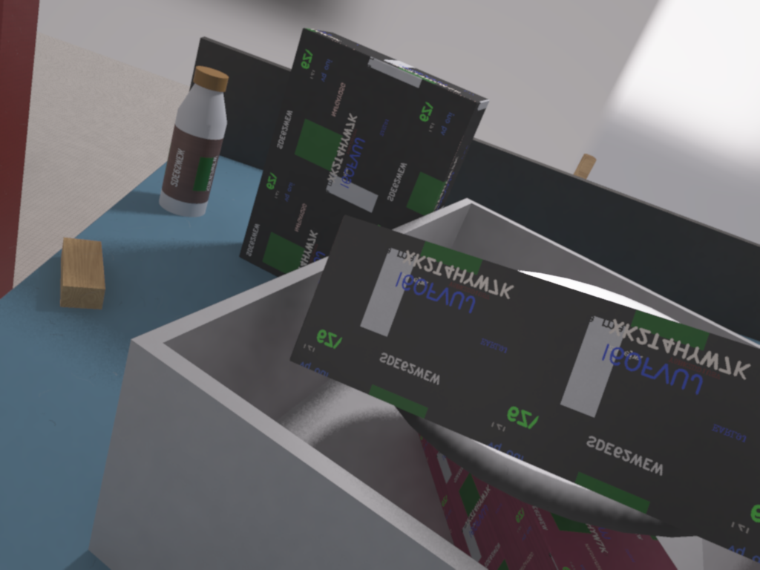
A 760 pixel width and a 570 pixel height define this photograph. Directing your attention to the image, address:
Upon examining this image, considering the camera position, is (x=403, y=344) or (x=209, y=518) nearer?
(x=209, y=518)

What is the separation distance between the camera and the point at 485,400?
0.237 metres

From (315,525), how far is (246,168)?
642mm

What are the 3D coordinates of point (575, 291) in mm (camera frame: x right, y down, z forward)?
(77, 2, 233)

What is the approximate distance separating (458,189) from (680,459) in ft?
2.042

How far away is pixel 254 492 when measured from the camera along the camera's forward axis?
8.29 inches

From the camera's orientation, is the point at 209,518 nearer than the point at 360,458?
Yes

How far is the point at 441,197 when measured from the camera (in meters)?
0.502

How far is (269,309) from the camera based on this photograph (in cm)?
29.0

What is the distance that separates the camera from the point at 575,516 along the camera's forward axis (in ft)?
0.852

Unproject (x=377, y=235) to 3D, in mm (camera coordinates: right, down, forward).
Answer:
(-1, -22, 261)

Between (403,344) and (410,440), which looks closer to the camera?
(403,344)

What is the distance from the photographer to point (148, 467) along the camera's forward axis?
0.768ft

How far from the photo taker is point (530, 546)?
0.918 feet

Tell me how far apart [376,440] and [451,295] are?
0.606 ft

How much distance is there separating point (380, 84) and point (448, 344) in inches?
11.24

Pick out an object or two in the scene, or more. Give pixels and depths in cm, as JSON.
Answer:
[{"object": "block", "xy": [82, 274], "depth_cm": 41.9}]

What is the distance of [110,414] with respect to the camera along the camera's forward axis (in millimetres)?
342
